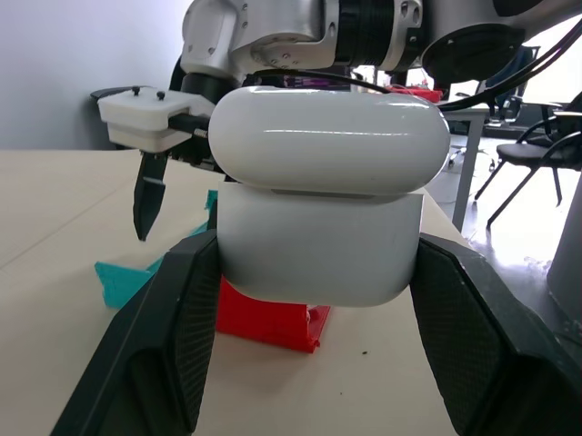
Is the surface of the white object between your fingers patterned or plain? It is plain and glossy, with no printed pattern visible.
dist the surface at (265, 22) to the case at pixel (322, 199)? 7.9 in.
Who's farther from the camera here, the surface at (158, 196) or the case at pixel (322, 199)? The surface at (158, 196).
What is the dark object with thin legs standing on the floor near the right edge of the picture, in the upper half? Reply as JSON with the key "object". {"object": "chair"}
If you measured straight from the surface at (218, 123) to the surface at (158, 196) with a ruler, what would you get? 8.9 in.
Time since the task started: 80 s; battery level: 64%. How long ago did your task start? Your task started 80 s ago.
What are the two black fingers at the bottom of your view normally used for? Gripping and holding objects
